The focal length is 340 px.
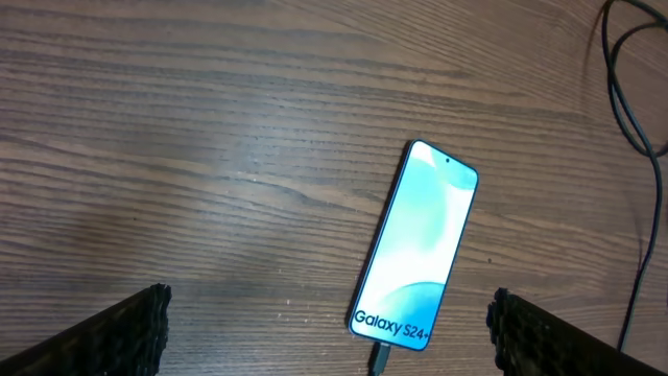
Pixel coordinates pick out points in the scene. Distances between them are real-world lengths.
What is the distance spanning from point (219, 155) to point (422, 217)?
0.522 ft

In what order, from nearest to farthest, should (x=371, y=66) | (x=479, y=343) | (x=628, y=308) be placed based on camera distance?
(x=371, y=66) → (x=479, y=343) → (x=628, y=308)

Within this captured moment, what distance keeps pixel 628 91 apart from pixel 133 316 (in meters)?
0.528

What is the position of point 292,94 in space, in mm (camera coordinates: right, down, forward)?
(-30, -66, 239)

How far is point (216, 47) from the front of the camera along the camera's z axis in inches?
8.63

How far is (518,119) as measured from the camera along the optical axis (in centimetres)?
32.5

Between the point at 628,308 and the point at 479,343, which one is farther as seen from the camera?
the point at 628,308

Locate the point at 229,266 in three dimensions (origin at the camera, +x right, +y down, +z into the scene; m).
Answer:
(-0.069, 0.051, 0.221)

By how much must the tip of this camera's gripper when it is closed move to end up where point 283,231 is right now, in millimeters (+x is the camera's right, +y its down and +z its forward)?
(-35, -4, 140)

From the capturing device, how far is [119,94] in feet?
0.651

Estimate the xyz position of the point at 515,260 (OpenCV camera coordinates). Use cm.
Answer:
(17.2, 6.9, 32.2)

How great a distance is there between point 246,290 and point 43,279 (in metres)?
0.111

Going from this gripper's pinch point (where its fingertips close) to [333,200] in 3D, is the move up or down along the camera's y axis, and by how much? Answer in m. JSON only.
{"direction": "up", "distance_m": 0.026}

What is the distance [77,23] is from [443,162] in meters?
0.261

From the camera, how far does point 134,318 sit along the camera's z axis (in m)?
0.080

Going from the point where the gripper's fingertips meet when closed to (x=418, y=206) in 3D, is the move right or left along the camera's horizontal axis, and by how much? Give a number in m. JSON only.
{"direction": "right", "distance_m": 0.067}

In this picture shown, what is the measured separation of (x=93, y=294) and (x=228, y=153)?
0.368 feet

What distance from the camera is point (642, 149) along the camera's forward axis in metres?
0.402

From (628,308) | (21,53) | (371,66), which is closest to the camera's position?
(21,53)

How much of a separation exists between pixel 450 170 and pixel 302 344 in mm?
177

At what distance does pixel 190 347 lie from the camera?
21.2 centimetres

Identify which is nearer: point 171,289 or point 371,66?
point 171,289

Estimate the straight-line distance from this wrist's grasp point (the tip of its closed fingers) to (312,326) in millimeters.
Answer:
162

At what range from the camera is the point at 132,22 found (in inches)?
7.91

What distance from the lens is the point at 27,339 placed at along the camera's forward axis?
0.594 feet

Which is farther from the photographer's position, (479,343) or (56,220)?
(479,343)

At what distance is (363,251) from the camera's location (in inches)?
10.20
